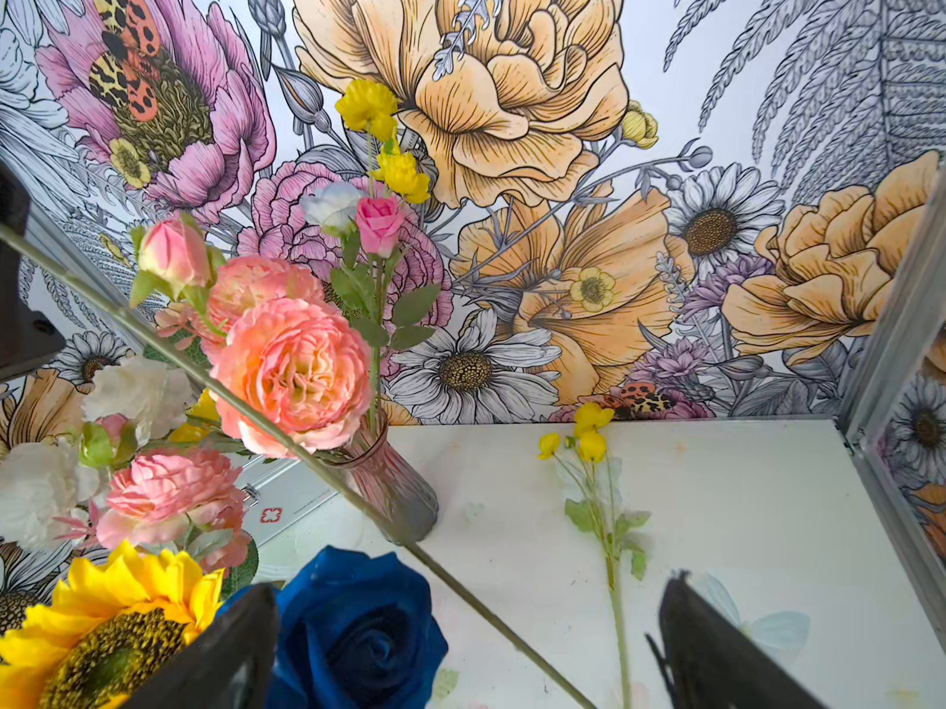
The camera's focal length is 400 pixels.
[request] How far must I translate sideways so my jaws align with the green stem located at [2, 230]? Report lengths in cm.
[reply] Just about 15.8 cm to the left.
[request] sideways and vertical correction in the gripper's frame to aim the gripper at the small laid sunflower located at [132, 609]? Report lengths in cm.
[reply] Shift 14.2 cm to the left and 7.1 cm down.
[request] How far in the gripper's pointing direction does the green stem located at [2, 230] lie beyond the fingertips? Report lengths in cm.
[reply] Something like 7.6 cm.
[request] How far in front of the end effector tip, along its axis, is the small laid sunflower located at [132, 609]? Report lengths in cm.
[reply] About 4.4 cm, forward only.
